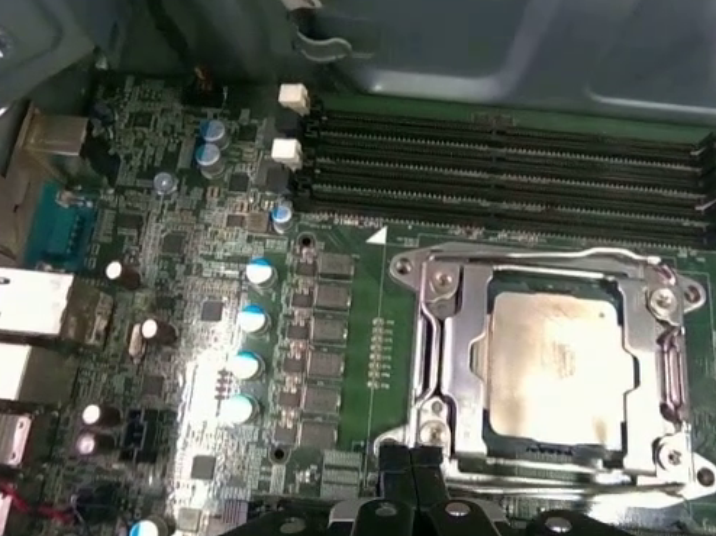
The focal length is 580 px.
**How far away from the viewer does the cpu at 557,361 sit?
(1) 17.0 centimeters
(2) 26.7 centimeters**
1

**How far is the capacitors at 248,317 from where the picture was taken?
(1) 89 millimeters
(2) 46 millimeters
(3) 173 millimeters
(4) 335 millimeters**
3

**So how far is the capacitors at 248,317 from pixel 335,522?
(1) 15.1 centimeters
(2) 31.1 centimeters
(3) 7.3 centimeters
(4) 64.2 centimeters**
3

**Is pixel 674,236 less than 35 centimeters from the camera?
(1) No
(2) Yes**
2

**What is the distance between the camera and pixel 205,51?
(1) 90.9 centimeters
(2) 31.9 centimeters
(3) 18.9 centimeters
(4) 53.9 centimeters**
3

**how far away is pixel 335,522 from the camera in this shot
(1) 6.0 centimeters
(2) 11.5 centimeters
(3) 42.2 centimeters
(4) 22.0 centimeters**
2

